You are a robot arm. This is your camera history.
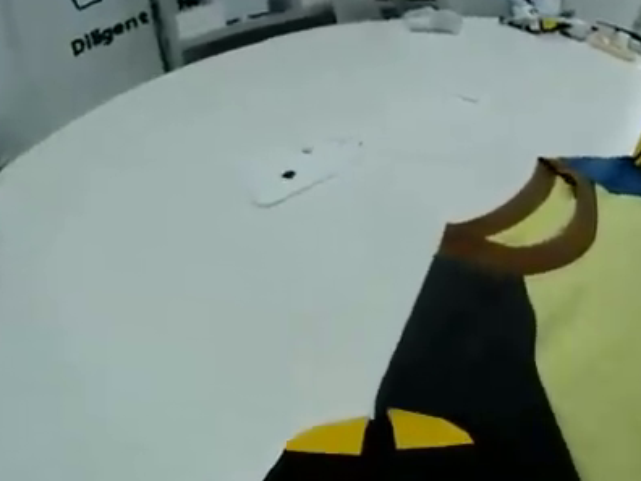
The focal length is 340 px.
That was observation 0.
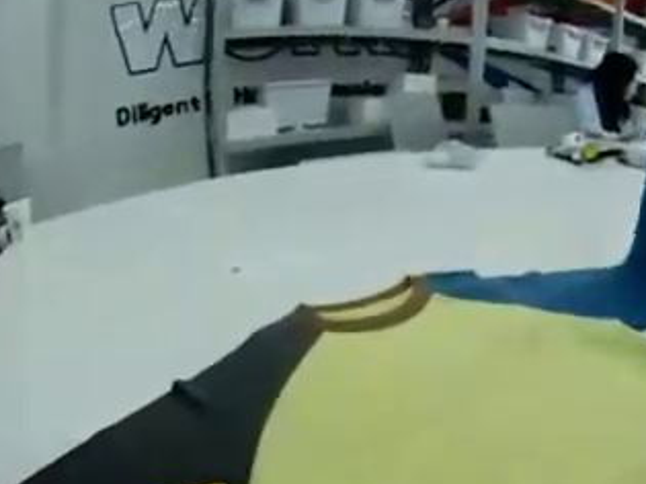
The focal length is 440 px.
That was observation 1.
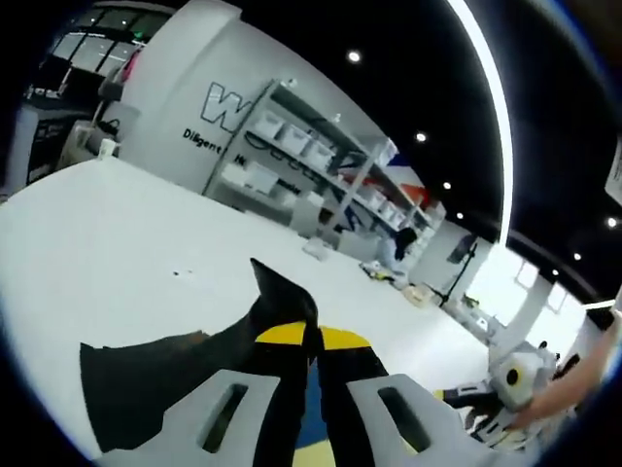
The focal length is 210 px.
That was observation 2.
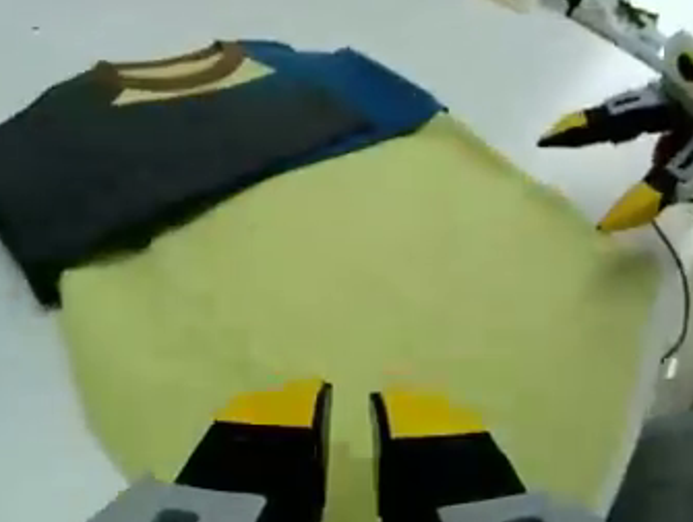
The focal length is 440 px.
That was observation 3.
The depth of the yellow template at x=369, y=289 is 23cm.
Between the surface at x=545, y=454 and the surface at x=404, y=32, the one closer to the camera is the surface at x=545, y=454.
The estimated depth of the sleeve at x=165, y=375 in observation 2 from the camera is 14cm.
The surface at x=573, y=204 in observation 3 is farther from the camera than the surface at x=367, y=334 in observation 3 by 14cm.
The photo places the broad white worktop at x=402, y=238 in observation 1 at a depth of 57cm.
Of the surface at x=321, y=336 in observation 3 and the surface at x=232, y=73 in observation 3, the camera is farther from the surface at x=232, y=73 in observation 3.
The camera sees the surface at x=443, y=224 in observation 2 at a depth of 490cm.
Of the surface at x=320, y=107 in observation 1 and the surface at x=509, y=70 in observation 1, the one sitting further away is the surface at x=509, y=70 in observation 1.
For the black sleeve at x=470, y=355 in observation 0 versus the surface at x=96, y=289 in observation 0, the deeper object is the surface at x=96, y=289 in observation 0.
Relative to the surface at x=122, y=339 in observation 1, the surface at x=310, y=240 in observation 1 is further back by 20cm.
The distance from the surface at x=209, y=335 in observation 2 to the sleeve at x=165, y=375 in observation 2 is 10cm.
